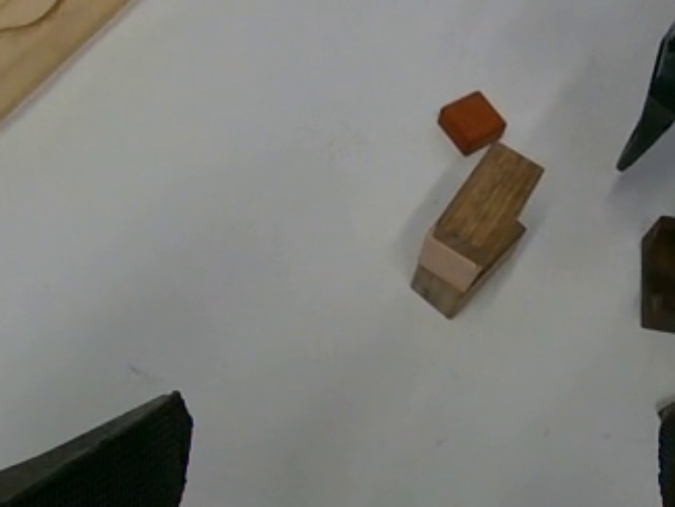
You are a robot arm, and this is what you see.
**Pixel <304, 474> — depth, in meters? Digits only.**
0.396

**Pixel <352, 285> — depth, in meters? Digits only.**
0.445

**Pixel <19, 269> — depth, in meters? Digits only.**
0.437

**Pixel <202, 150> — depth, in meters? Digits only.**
0.478

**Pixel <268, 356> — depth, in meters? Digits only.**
0.423

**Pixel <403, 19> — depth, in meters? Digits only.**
0.536

